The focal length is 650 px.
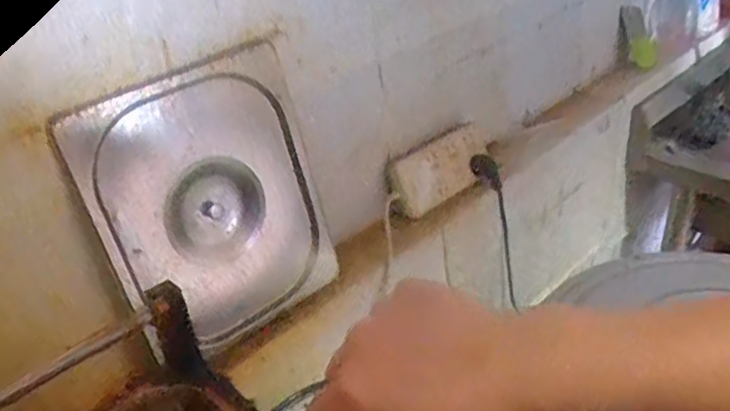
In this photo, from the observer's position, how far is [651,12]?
4.506ft

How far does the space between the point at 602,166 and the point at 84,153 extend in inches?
37.21

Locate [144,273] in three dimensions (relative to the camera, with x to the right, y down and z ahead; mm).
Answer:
(-233, 72, 690)

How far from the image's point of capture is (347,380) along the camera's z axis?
1.037 feet

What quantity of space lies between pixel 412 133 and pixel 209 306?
1.275 feet

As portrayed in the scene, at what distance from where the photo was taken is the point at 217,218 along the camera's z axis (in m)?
0.743

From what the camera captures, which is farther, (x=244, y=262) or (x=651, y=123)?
(x=651, y=123)

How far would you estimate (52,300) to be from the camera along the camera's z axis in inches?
25.88

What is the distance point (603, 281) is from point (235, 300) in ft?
1.722

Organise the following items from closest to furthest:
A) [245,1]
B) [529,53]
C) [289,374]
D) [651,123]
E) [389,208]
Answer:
[245,1] → [289,374] → [389,208] → [529,53] → [651,123]

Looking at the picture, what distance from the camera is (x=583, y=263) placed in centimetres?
131.1

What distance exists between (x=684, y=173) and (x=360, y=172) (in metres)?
0.726

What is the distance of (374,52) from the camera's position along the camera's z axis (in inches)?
33.89

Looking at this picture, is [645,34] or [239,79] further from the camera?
[645,34]

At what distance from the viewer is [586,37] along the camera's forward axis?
1.189 meters

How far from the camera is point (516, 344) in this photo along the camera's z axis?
309 millimetres

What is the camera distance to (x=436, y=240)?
94.2cm

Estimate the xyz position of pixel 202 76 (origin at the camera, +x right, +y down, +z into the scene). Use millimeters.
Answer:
(-172, -136, 688)

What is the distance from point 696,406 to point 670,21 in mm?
1315

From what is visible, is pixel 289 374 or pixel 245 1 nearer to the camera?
pixel 245 1

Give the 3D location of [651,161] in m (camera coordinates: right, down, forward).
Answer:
(0.564, -0.088, 1.287)

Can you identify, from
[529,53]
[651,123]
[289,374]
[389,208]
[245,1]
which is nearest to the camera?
[245,1]

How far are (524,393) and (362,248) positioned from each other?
588mm
